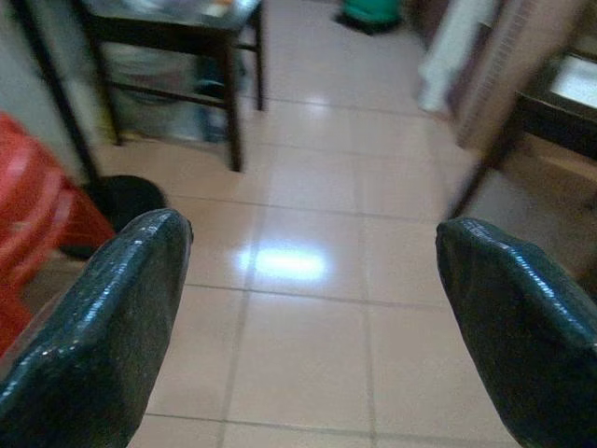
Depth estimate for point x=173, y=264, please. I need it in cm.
Approx. 8.7 cm
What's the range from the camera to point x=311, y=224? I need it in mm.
Approx. 1039 mm
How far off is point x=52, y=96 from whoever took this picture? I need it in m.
Approx. 0.744 m
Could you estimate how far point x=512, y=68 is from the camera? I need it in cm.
Approx. 113.5 cm
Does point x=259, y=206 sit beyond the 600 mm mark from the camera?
Yes
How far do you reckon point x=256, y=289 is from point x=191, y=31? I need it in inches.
Approx. 24.1 in
